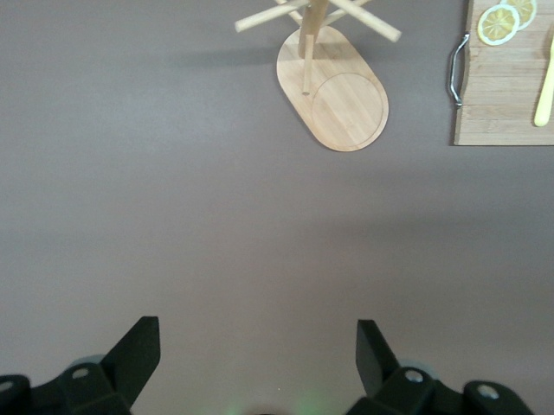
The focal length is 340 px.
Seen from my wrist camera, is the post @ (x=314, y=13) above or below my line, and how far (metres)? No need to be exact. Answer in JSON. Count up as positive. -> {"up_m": 0.25}
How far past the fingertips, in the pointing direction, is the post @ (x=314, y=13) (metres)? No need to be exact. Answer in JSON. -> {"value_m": 0.20}
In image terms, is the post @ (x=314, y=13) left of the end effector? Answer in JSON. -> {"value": false}
